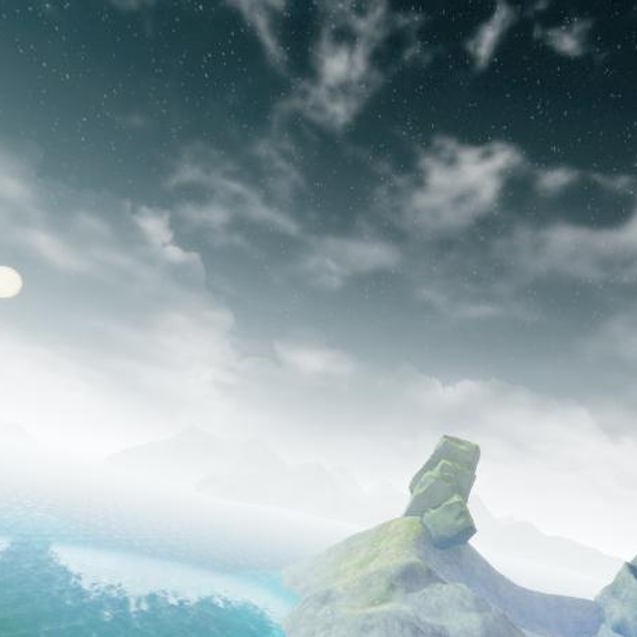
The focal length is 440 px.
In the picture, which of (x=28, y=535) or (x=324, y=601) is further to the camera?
(x=28, y=535)

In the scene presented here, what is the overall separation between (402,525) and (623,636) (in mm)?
28174

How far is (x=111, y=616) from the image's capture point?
59.3 m

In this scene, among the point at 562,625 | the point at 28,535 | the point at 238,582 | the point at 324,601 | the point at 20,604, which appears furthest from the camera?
the point at 28,535

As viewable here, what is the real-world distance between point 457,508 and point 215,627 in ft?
116

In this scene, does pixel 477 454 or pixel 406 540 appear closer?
pixel 406 540

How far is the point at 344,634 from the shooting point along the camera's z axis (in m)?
37.0

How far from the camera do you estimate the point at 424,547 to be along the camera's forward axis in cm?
5728

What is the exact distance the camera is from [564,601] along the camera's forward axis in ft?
182

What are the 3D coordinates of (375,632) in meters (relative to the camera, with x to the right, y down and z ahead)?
(5.08, 26.76, 36.32)

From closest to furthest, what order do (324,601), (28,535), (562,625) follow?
(324,601), (562,625), (28,535)

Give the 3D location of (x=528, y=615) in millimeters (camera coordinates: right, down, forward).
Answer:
(26778, 37825, 52892)

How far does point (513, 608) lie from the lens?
53417 mm

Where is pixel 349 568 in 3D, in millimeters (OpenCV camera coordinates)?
(4538, 33816, 58003)

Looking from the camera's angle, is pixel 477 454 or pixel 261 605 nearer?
pixel 261 605

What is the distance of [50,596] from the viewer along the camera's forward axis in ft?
211

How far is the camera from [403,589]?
42992mm

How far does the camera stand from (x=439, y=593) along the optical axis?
4287cm

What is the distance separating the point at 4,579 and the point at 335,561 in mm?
49444

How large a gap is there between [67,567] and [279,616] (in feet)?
128

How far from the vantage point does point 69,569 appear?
234 feet

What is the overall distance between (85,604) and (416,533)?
149 feet

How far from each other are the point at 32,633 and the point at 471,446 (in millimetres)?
61534
